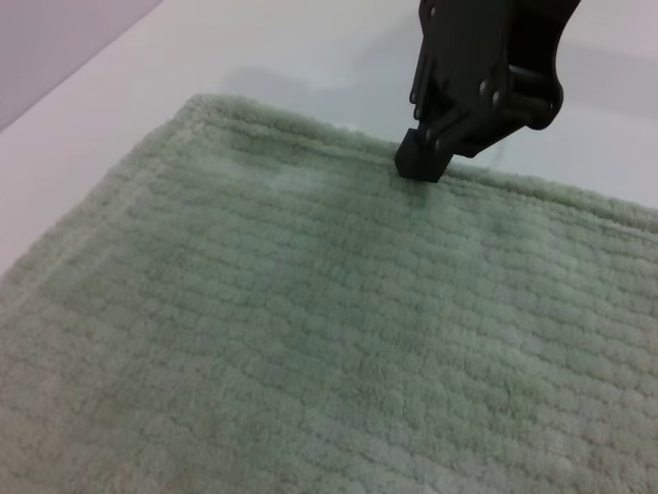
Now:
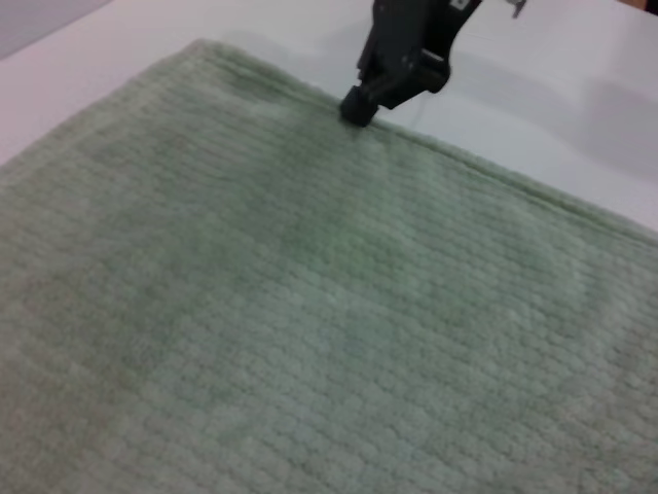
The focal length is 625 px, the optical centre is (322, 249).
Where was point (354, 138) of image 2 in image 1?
[421, 200]
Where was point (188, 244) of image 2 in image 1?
[202, 431]
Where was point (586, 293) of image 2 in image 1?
out of view
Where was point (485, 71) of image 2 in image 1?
[584, 58]
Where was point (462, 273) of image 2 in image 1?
[632, 410]
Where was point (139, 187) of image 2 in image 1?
[127, 342]
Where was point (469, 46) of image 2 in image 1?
hidden
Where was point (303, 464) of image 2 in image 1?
out of view
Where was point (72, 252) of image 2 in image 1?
[32, 479]
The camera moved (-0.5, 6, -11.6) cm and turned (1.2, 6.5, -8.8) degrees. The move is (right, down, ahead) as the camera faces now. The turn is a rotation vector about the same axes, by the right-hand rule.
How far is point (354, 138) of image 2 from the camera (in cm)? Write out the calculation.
In image 1: (421, 200)
Lens distortion: small
With the camera's turn undone = (421, 200) rotated by (-1.2, -6.5, 8.8) degrees = (355, 224)
Parallax in y = 224 − 138 = 86 px
Pixels from centre = 224 − 249 = -25 px
Depth = (focal length × move down − pixels from centre × move ahead) ÷ parallax = (625 × 6 − (-25) × (-11.6)) ÷ 86 = (3750 − 290) ÷ 86 = 3460 ÷ 86 = 40.2 cm
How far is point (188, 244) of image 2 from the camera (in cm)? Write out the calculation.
In image 1: (202, 431)
Lens distortion: small
With the camera's turn undone = (202, 431) rotated by (-1.2, -6.5, 8.8) degrees = (97, 424)
Parallax in y = 424 − 244 = 180 px
Pixels from centre = 424 − 249 = 175 px
Depth = (focal length × move down − pixels from centre × move ahead) ÷ parallax = (625 × 6 − 175 × (-11.6)) ÷ 180 = (3750 − (-2030)) ÷ 180 = 5780 ÷ 180 = 32.1 cm
